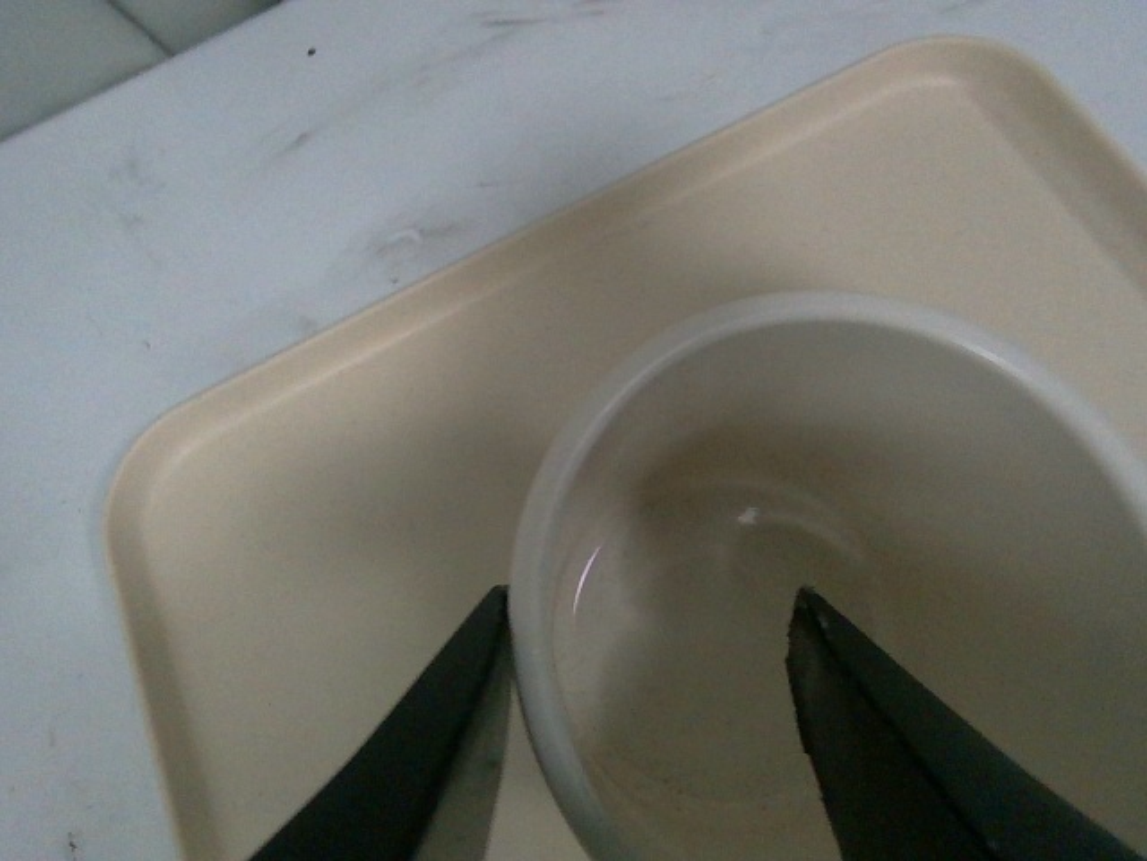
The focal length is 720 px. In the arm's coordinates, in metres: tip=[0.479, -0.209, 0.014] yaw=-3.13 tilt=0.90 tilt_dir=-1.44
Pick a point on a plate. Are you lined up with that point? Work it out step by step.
Plate: pixel (321, 540)
Going straight down, the gripper lands at: (650, 641)
Gap right in the image ≈ -0.091 m
Gap up in the image ≈ 0.027 m
Image right, in the arm's axes = (cos(yaw), sin(yaw)) = (cos(-3.13), sin(-3.13)) = (-1.000, -0.012)
Image up, in the arm's axes = (-sin(yaw), cos(yaw)) = (0.012, -1.000)
Move = gap right × image right + gap up × image up = -0.091 × (-1.000, -0.012) + 0.027 × (0.012, -1.000) = (0.091, -0.026) m
Target = tip + move = (0.479, -0.209) + (0.091, -0.026) = (0.570, -0.235) m
Distance to move = √(0.091² + (-0.026)²) = 0.095 m
Lined up (within 0.02 m)? 0.095 ≥ 0.02, so no
